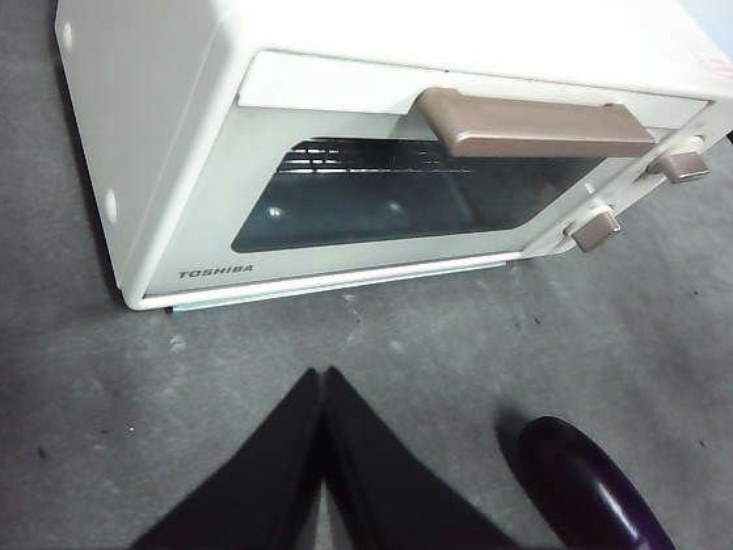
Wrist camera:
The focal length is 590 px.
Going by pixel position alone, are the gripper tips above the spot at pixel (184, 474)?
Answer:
Yes.
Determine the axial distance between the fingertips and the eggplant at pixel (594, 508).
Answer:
Roughly 15.9 cm.
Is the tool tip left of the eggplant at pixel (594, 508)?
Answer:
Yes.
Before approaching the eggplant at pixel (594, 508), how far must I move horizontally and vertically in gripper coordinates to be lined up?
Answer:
15.2 cm right, 19.0 cm down.
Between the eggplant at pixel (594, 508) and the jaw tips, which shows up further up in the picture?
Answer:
The jaw tips.
